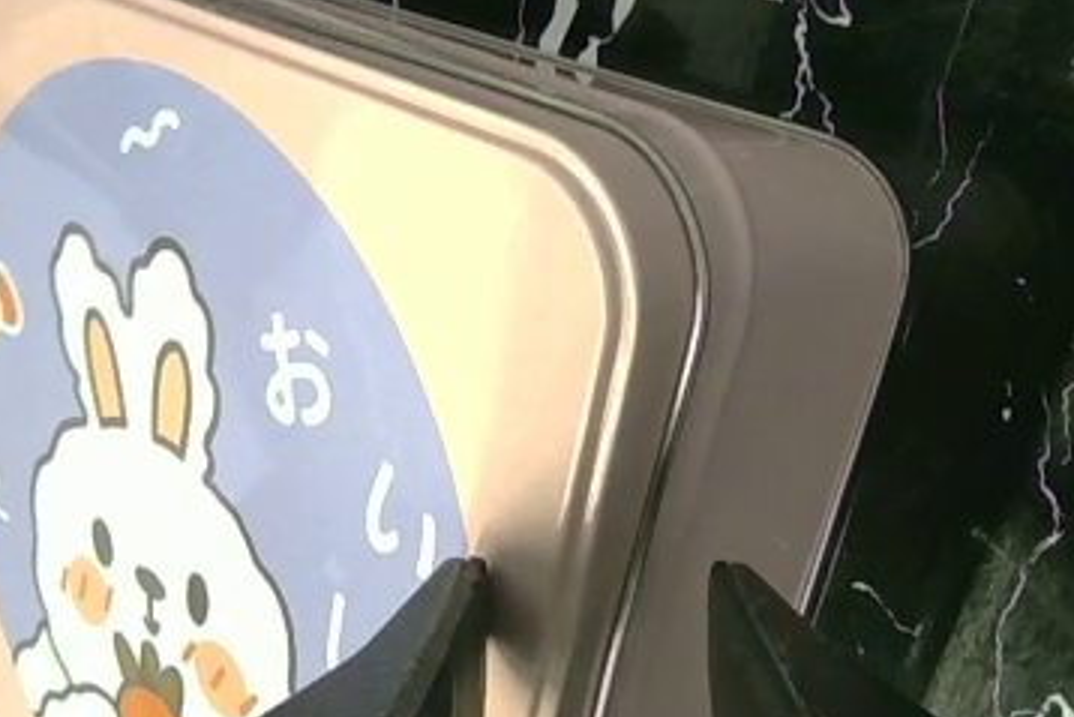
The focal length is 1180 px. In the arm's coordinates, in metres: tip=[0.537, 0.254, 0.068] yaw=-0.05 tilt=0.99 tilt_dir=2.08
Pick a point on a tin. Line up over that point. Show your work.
Tin: pixel (595, 304)
Where the gripper would land: (598, 582)
Error right in the image ≈ 0.012 m
Error up in the image ≈ 0.035 m
Image right, in the arm's axes = (cos(yaw), sin(yaw)) = (cos(-0.05), sin(-0.05)) = (0.999, -0.050)
Image up, in the arm's axes = (-sin(yaw), cos(yaw)) = (0.050, 0.999)
Move = error right × image right + error up × image up = 0.012 × (0.999, -0.050) + 0.035 × (0.050, 0.999) = (0.014, 0.034) m
Goal = tip + move = (0.537, 0.254) + (0.014, 0.034) = (0.551, 0.288) m
Distance to move = √(0.014² + 0.034²) = 0.037 m
Lined up before the move (within 0.02 m)? 0.037 ≥ 0.02, so no
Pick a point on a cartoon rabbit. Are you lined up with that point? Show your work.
Cartoon rabbit: pixel (163, 649)
Where the gripper would land: (598, 582)
Error right in the image ≈ -0.094 m
Error up in the image ≈ -0.023 m
Image right, in the arm's axes = (cos(yaw), sin(yaw)) = (cos(-0.05), sin(-0.05)) = (0.999, -0.050)
Image up, in the arm's axes = (-sin(yaw), cos(yaw)) = (0.050, 0.999)
Move = error right × image right + error up × image up = -0.094 × (0.999, -0.050) + (-0.023) × (0.050, 0.999) = (-0.095, -0.018) m
Goal = tip + move = (0.537, 0.254) + (-0.095, -0.018) = (0.442, 0.236) m
Distance to move = √((-0.095)² + (-0.018)²) = 0.097 m
Lined up (within 0.02 m)? 0.097 ≥ 0.02, so no
